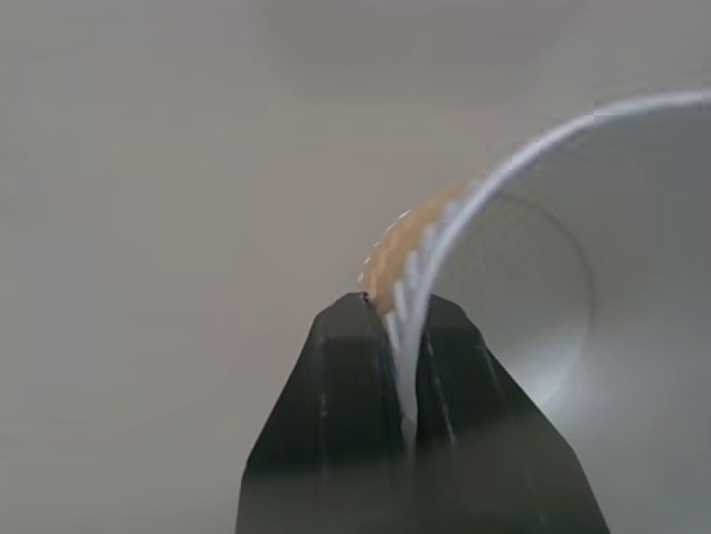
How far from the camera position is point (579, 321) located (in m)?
0.144

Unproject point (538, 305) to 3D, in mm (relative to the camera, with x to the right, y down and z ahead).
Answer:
(38, 8, 142)

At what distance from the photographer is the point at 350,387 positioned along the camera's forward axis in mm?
68

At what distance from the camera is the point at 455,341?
7.4cm

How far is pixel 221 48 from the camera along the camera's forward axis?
0.158 m

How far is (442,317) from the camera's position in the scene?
0.077 metres

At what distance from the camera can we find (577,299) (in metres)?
0.142

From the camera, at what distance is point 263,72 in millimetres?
162

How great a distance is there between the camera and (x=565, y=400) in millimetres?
145

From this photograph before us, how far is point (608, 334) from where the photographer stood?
14.3cm
